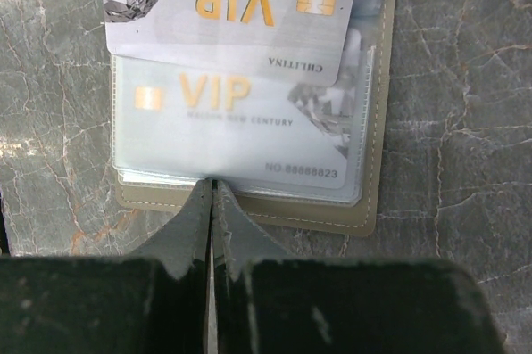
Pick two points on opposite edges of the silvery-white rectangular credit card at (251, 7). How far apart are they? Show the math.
Physical span ≈ 8.4 cm
Endpoints: (104, 7), (351, 7)
Apparent span = 351 − 104 = 247 px
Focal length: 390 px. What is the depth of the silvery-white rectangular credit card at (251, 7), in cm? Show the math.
Depth = focal length × physical span / apparent span = 390 × 8.4 / 247 = 13.3 cm
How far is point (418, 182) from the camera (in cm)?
13.6
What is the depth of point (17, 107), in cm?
17.5
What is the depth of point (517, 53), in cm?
12.1
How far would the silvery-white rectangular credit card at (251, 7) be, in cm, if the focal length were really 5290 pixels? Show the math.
Depth = focal length × physical span / apparent span = 5290 × 8.4 / 247 = 179.9 cm
